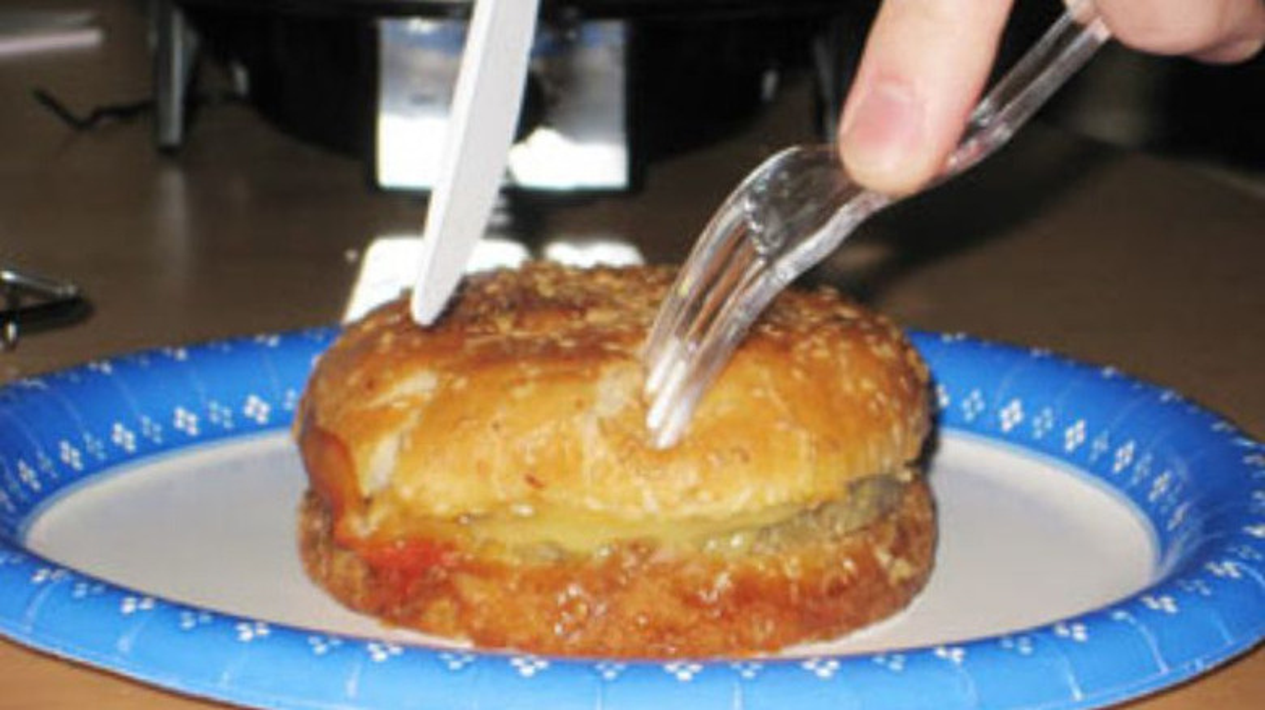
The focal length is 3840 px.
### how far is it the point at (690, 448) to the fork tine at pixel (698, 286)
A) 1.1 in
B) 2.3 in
A

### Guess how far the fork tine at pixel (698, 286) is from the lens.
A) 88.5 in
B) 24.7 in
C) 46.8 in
B

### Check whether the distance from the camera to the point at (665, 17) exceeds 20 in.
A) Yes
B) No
A

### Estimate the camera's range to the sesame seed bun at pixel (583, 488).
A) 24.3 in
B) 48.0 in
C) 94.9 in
A

